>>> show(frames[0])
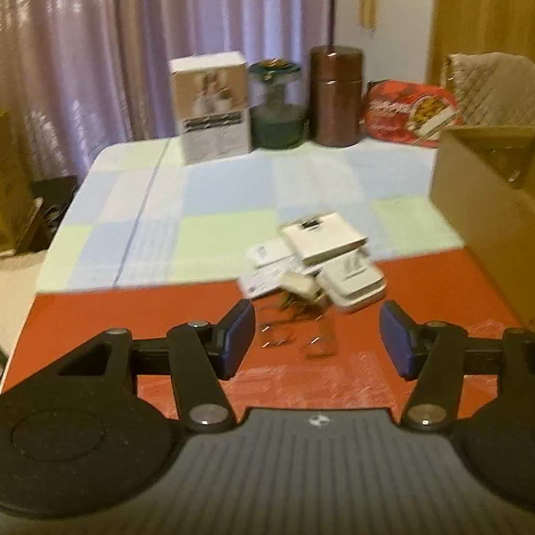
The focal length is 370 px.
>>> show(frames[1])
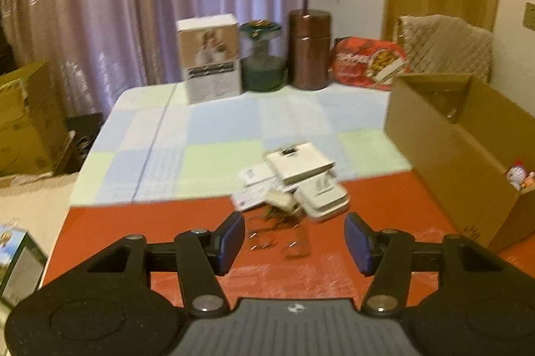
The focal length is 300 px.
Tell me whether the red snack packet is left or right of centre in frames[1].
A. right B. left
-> A
